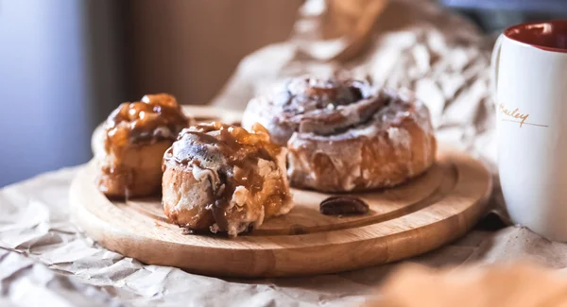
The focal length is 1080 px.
Range to the round wooden cutting board? approximately 63.8 cm
How far back from the lens is the spot at pixel <383, 138>? approximately 69.3 cm
Checking: how far is the spot at pixel <305, 219> from my camera right now? approximately 64.9 cm
